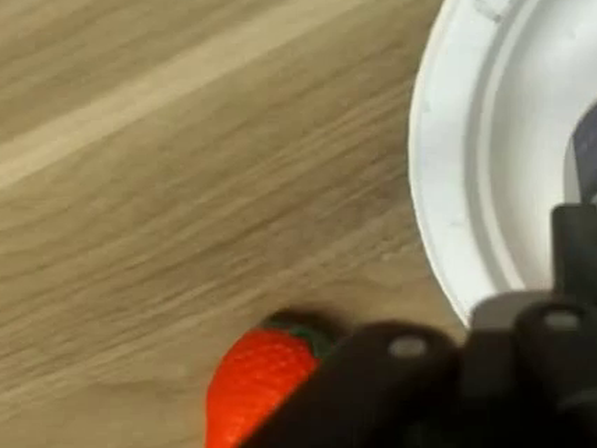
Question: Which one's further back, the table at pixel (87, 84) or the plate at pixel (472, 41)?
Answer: The table.

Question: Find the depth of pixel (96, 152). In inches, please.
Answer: 13.0 in.

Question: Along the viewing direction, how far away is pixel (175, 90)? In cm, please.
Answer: 31.2 cm.

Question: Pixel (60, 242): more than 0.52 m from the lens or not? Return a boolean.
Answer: False

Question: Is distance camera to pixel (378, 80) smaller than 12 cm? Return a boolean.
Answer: False

